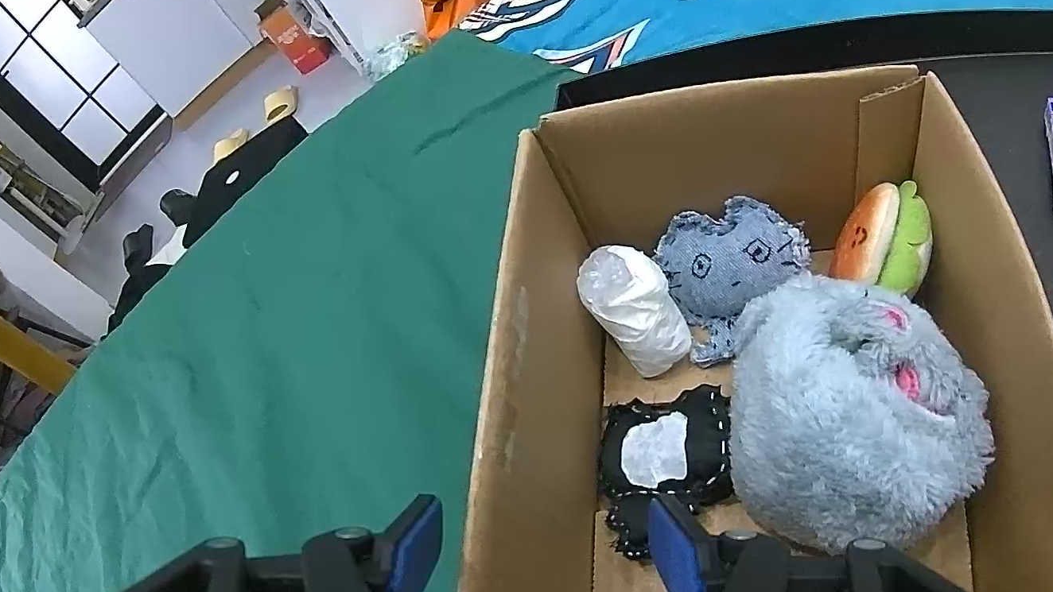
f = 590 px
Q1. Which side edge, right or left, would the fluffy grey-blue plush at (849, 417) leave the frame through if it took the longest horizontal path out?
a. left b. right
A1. a. left

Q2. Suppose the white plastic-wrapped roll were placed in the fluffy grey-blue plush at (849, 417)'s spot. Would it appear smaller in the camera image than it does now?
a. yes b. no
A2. b. no

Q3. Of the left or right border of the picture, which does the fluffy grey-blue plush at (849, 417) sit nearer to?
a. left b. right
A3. b. right

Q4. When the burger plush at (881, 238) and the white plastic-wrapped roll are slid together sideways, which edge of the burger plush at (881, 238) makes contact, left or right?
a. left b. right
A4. a. left

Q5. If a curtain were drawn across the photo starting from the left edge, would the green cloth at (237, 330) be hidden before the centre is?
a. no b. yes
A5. b. yes

